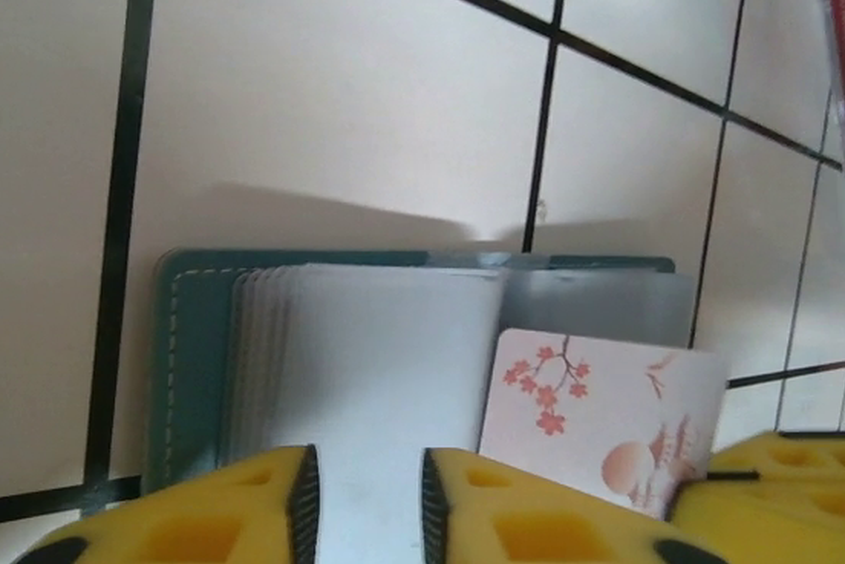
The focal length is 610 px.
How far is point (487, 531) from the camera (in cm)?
6.5
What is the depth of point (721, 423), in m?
0.24
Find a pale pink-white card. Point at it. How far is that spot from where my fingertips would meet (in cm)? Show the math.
Where the fingertips would meet: pixel (370, 475), depth ~ 9.4 cm
Pale pink-white card: pixel (606, 419), depth ~ 12.5 cm
Forward = object depth - fingertip depth = 12.5 - 9.4 = 3.1 cm
Right of the fingertips ~ 4.9 cm
Down from the fingertips ~ 0.0 cm
Total distance = sqrt(forward**2 + right**2 + down**2) = sqrt(3.1**2 + 4.9**2 + 0.0**2) = 5.8 cm
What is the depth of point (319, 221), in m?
0.12
